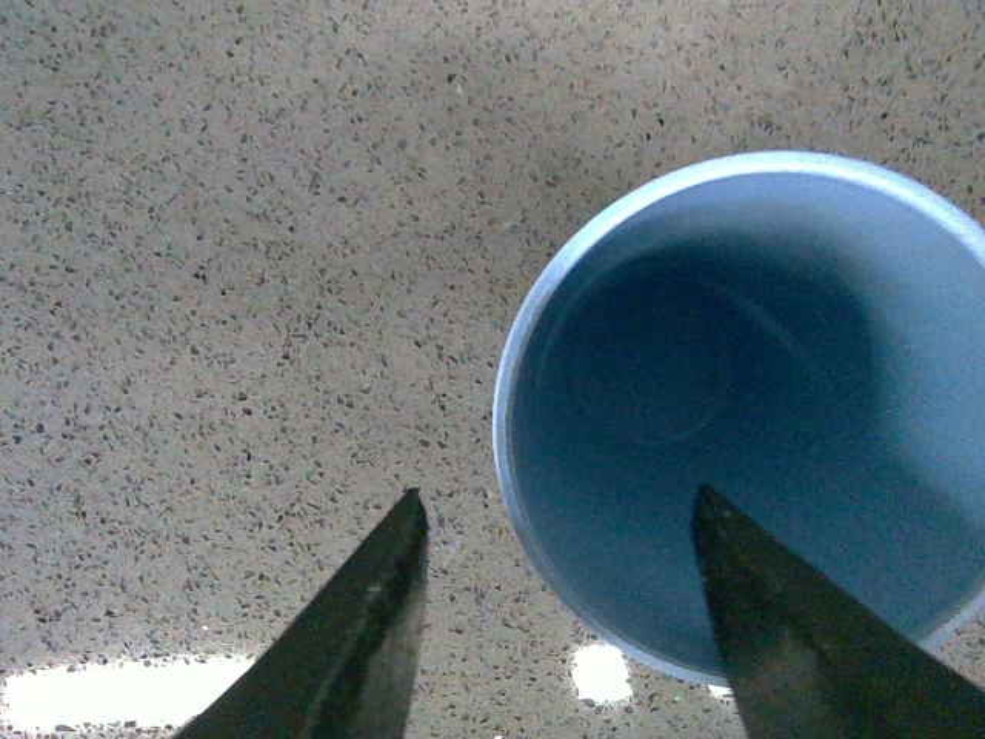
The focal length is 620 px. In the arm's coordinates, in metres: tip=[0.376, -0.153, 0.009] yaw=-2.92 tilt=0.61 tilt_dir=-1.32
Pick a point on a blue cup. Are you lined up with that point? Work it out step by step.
Blue cup: pixel (761, 330)
Spot straight below the gripper: (545, 508)
Error right in the picture ≈ 0.064 m
Error up in the picture ≈ 0.042 m
Picture right, in the arm's axes = (cos(yaw), sin(yaw)) = (cos(-2.92), sin(-2.92)) = (-0.976, -0.220)
Picture up, in the arm's axes = (-sin(yaw), cos(yaw)) = (0.220, -0.976)
Move = error right × picture right + error up × picture up = 0.064 × (-0.976, -0.220) + 0.042 × (0.220, -0.976) = (-0.053, -0.055) m
Target = tip + move = (0.376, -0.153) + (-0.053, -0.055) = (0.323, -0.208) m
Length of the move = √((-0.053)² + (-0.055)²) = 0.076 m
Lined up (within 0.02 m)? 0.076 ≥ 0.02, so no
